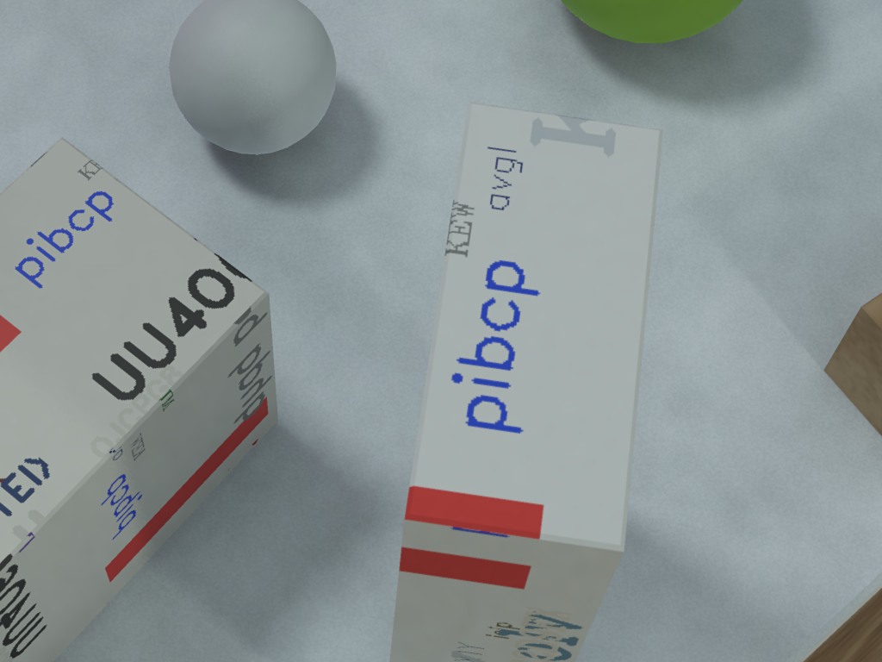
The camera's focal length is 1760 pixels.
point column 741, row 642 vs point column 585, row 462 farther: point column 741, row 642
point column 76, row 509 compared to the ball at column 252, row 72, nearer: point column 76, row 509
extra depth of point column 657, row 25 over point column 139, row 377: 11 cm
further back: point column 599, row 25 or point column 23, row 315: point column 599, row 25
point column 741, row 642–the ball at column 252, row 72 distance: 20 cm
